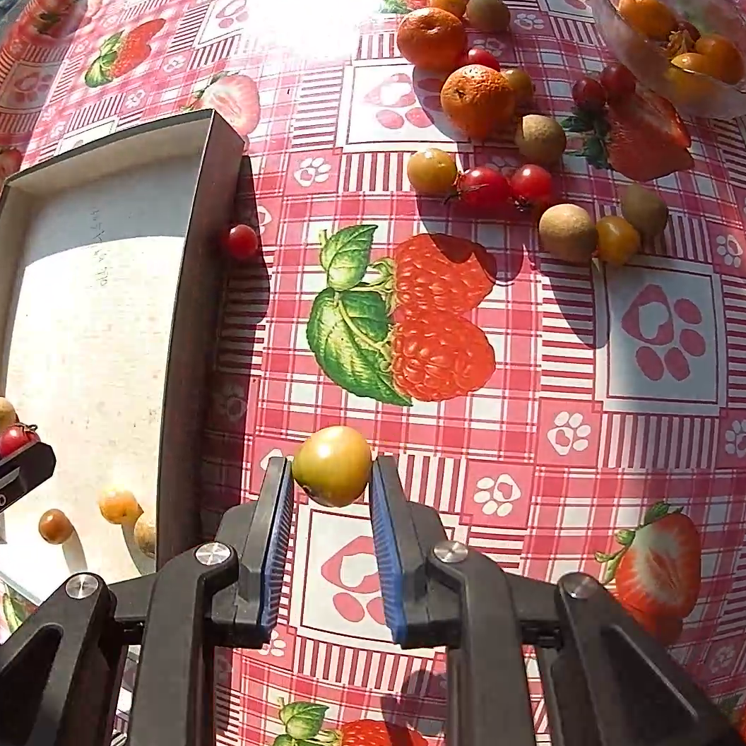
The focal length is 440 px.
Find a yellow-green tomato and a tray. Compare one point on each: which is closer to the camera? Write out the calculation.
Yellow-green tomato: at (333, 466), depth ≈ 11.0 cm
Tray: at (191, 318), depth ≈ 18.9 cm
Compare the depths: 11.0 < 18.9
Closer to the camera: yellow-green tomato
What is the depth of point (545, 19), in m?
0.180
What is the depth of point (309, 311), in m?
0.196
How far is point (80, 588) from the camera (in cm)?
6.1
